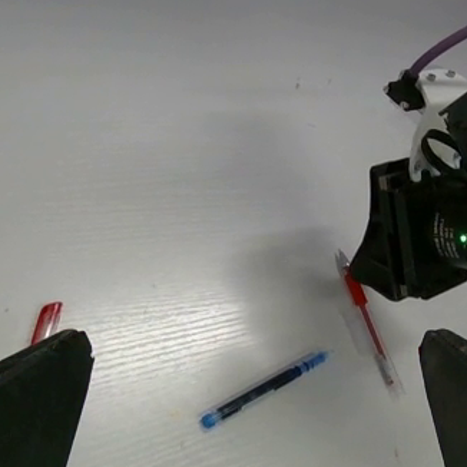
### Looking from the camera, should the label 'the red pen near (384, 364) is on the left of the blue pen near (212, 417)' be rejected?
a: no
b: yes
b

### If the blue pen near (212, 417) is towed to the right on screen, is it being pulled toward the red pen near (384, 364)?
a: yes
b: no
a

